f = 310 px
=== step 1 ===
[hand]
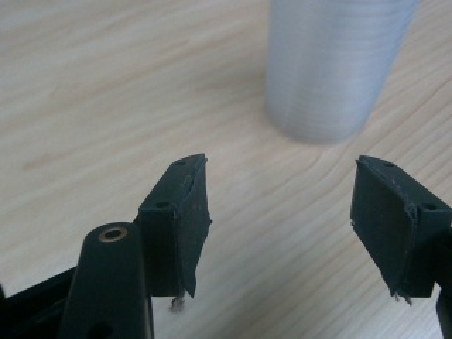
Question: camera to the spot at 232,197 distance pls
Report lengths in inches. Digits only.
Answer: 6.7

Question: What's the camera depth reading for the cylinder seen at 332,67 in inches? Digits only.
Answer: 5.3

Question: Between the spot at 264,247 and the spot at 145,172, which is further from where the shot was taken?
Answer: spot at 145,172

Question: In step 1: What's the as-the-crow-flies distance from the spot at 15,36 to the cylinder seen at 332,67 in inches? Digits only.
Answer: 10.7

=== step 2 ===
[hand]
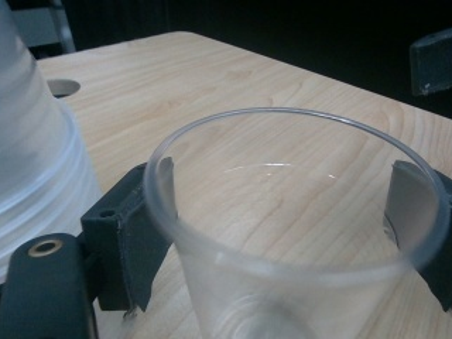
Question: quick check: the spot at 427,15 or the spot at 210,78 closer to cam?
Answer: spot at 210,78

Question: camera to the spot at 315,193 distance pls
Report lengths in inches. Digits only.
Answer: 8.1

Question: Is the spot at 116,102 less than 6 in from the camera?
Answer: no

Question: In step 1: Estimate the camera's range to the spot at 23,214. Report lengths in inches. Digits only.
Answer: 6.8

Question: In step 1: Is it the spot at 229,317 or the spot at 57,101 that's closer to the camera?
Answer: spot at 229,317

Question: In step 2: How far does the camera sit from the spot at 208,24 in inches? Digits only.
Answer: 51.1

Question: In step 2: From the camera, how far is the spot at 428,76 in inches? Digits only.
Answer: 5.0

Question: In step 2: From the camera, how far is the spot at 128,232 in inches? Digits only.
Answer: 2.9

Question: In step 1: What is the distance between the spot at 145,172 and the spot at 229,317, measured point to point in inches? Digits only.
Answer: 3.7

